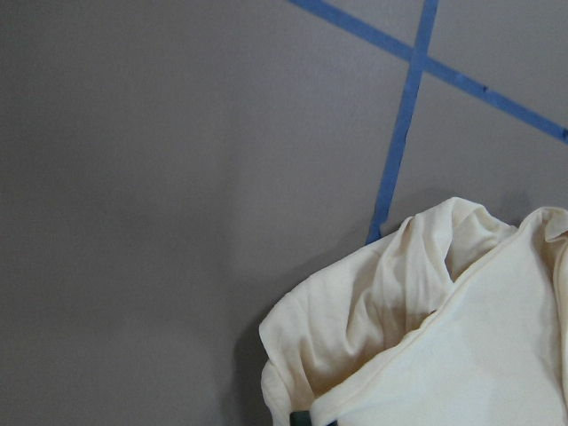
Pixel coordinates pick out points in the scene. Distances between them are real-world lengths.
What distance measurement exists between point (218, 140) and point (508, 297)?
19.0cm

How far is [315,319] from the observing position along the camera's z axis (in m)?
0.195

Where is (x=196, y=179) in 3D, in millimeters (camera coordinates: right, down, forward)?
(-42, -17, 196)

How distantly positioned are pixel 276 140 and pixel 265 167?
1.5 centimetres

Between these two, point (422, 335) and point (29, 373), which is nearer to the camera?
point (29, 373)

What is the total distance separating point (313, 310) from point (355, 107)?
110 millimetres

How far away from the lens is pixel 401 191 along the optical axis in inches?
9.25

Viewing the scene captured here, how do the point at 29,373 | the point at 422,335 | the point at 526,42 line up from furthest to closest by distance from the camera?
1. the point at 526,42
2. the point at 422,335
3. the point at 29,373

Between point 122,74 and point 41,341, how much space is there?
0.397 ft

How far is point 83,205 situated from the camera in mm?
180

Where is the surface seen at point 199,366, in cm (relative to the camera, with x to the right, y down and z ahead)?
(-4.0, 7.1, 19.3)

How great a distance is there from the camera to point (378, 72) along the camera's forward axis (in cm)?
23.2

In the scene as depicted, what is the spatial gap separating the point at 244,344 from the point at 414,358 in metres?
0.085

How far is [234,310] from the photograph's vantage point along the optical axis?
7.86 inches

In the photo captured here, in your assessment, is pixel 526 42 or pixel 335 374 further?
pixel 526 42

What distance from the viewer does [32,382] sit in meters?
0.171

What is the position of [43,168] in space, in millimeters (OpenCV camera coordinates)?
(-103, -20, 176)

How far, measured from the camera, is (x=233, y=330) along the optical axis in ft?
0.653

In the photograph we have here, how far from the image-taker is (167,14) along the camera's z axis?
19.6 cm

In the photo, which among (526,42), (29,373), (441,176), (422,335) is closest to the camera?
(29,373)

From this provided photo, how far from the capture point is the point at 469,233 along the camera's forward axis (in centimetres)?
23.9
